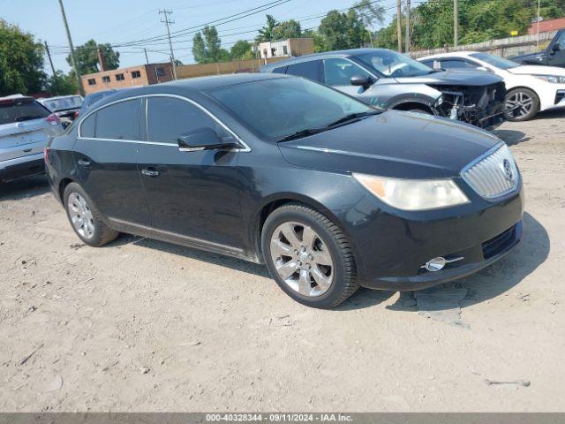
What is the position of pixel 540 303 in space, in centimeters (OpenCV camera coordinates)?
(171, 60, 325)

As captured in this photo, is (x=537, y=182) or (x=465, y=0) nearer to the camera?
(x=537, y=182)

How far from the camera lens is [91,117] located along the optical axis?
5207 millimetres

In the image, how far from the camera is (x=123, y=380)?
3.07 meters

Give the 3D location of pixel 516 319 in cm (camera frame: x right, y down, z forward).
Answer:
(149, 68, 312)

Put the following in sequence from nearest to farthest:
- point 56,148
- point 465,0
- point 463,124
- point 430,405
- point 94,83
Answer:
point 430,405, point 463,124, point 56,148, point 465,0, point 94,83

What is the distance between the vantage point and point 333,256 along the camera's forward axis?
326 cm

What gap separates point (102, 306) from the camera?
13.4 feet

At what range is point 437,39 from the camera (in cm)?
4975

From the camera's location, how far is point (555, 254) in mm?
3889

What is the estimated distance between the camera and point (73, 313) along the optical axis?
4039mm

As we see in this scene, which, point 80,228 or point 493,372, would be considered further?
point 80,228

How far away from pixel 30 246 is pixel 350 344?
4438 mm

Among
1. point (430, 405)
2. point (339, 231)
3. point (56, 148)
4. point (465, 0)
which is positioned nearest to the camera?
point (430, 405)

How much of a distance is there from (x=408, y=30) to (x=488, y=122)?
29435mm

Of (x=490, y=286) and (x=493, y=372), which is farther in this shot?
(x=490, y=286)

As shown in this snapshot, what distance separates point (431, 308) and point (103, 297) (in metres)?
2.72

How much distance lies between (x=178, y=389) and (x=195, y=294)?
122 cm

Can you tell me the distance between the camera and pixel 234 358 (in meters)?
3.15

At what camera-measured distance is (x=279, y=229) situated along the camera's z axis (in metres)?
3.51

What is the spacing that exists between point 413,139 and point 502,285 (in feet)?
4.02

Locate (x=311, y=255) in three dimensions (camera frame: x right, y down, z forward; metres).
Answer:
(0.20, 0.30, 3.41)

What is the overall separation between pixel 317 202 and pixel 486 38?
53024mm
